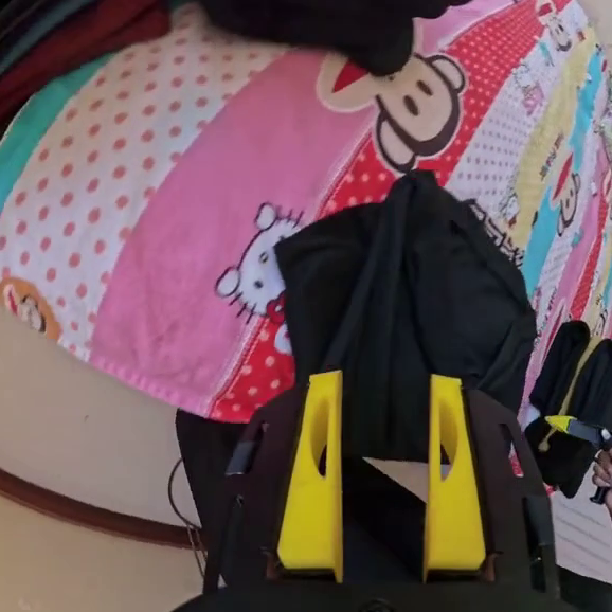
### Which is farther from the spot the photo was taken from, the black long sleeve at <407, 309> or the patterned bedspread at <153, 214>?
[a] the black long sleeve [b] the patterned bedspread
a

### Can you measure the black long sleeve at <407, 309> to the patterned bedspread at <153, 214>?
[a] 39.7 cm [b] 6.2 cm [c] 21.4 cm [d] 11.5 cm
c

### Along the viewing direction, how far away is the surface at <283, 243>?
[a] 14.3 cm [b] 22.9 cm
b

### What distance is the surface at <579, 468> from the camera at?
[a] 24.4 cm [b] 57.7 cm [c] 37.5 cm
c

